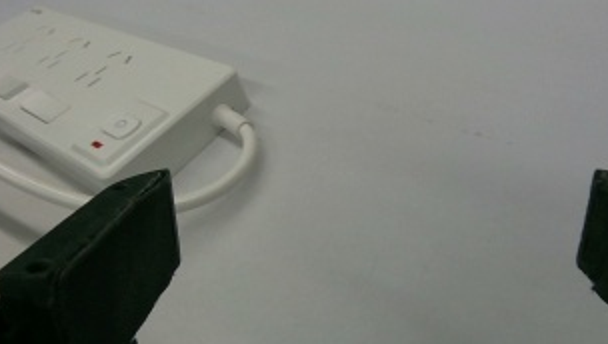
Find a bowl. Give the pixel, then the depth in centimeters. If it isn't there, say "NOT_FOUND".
NOT_FOUND
